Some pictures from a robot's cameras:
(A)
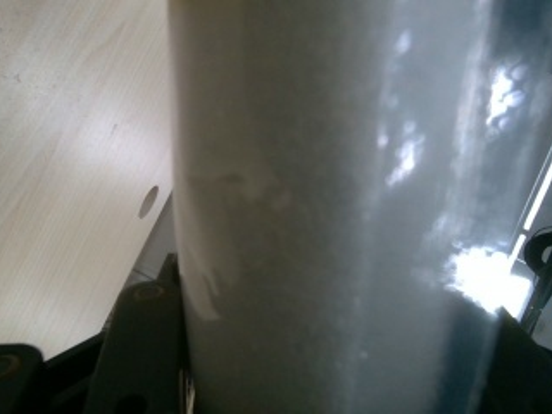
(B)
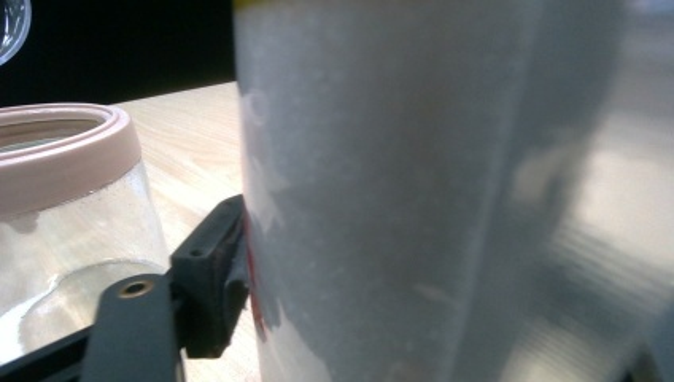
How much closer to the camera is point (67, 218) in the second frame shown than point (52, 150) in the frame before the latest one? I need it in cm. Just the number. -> 12.2
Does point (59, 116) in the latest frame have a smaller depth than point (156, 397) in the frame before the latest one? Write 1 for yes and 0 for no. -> 0
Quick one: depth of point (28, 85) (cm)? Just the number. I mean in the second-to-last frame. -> 19.1
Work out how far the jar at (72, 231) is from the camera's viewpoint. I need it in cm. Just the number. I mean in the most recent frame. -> 11.9
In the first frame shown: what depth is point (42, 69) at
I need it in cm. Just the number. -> 19.7
